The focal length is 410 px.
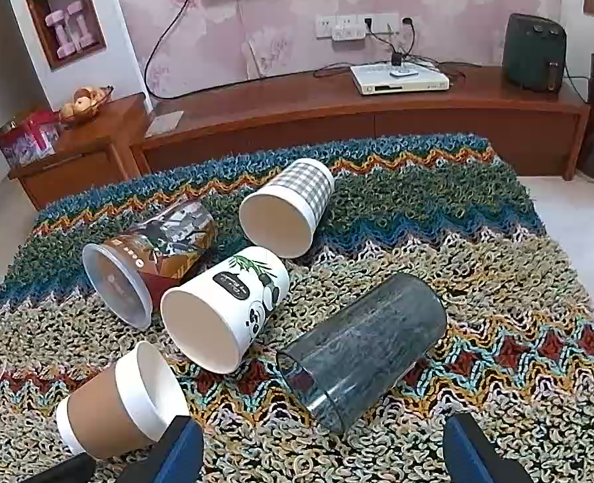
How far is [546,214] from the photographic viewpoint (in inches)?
51.73

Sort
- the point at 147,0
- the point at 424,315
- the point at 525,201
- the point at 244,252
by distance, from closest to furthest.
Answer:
the point at 424,315, the point at 244,252, the point at 525,201, the point at 147,0

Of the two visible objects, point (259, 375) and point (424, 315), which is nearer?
point (424, 315)

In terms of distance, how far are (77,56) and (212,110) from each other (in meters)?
0.659

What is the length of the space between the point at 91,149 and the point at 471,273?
50.61 inches

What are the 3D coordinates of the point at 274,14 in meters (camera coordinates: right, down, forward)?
(-0.101, -0.900, 1.430)

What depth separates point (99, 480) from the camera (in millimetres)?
241

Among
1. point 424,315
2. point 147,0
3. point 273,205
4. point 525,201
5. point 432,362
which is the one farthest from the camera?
point 147,0

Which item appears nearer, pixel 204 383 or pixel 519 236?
pixel 204 383

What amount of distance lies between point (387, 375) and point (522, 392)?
0.361 feet

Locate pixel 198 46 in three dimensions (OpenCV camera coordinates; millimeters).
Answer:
(-402, -806, 1505)

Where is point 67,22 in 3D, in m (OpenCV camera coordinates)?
(-0.930, -0.931, 1.301)

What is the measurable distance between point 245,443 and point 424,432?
0.401ft

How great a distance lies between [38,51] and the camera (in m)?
1.313

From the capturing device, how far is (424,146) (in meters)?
0.496

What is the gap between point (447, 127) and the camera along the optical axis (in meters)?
1.329

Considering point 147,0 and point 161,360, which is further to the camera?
point 147,0

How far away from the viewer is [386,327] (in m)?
0.240

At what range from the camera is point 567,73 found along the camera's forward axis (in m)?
1.303

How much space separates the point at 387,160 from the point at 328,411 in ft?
1.058

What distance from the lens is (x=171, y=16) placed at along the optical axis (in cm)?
140.7

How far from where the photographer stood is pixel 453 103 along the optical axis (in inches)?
50.11

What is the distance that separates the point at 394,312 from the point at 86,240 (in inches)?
15.40
